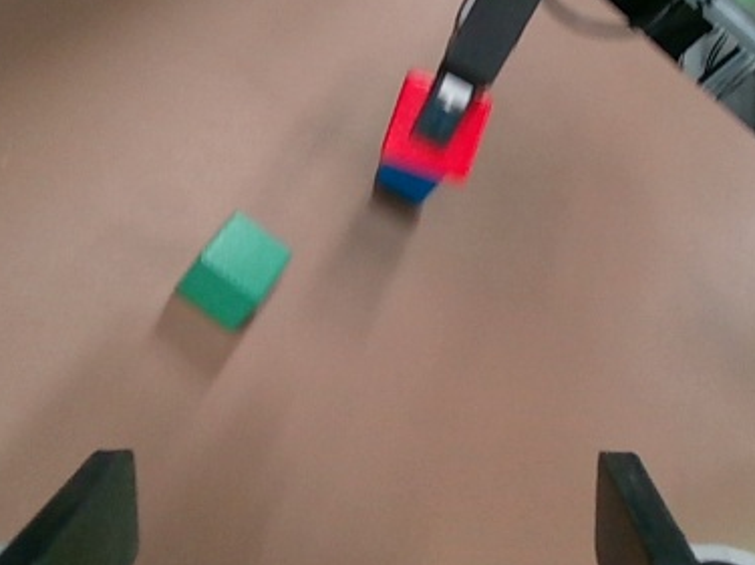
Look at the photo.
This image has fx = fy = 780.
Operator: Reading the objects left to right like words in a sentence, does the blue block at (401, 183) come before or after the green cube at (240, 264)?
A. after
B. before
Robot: A. after
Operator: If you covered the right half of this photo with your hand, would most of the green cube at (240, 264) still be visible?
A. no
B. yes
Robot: B. yes
